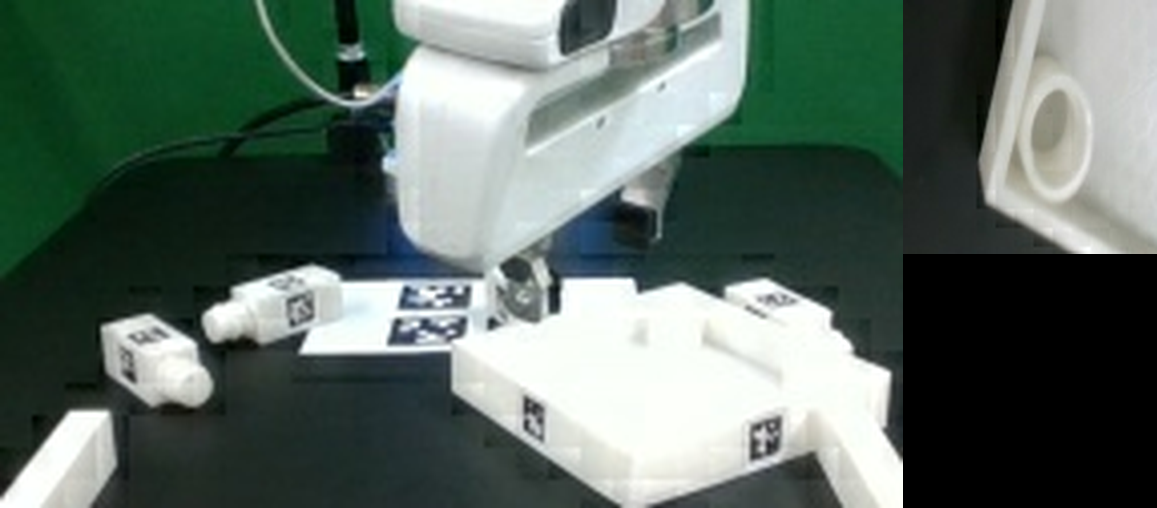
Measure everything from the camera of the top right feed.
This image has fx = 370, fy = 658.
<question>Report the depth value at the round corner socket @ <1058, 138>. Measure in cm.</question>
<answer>In this image, the depth of the round corner socket @ <1058, 138> is roughly 19.3 centimetres.</answer>
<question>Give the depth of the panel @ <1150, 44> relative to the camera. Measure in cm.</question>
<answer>The panel @ <1150, 44> sits 20.7 centimetres from the camera.</answer>
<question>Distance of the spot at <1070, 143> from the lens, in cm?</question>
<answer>The camera sees the spot at <1070, 143> at a depth of 18.5 centimetres.</answer>
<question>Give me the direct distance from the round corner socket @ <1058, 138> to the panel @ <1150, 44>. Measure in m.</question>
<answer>Between the round corner socket @ <1058, 138> and the panel @ <1150, 44>, the distance is 0.058 metres.</answer>
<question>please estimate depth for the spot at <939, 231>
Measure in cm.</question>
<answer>The range from the camera to the spot at <939, 231> is 19.3 centimetres.</answer>
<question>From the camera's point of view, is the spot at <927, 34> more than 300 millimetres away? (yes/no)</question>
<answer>no</answer>
